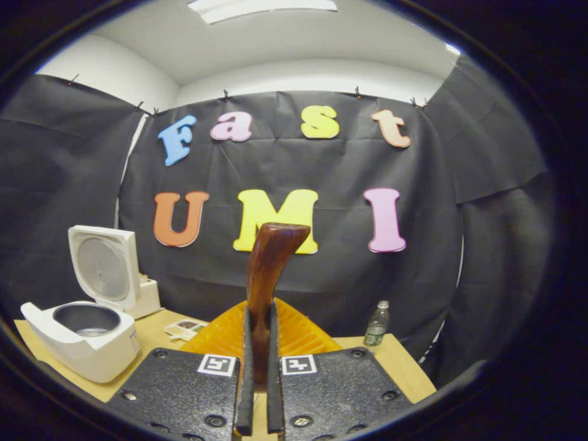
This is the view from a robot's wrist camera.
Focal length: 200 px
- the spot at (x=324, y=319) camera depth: 729mm
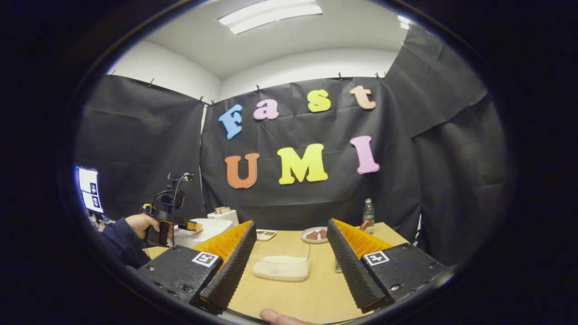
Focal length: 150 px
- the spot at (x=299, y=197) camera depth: 1001mm
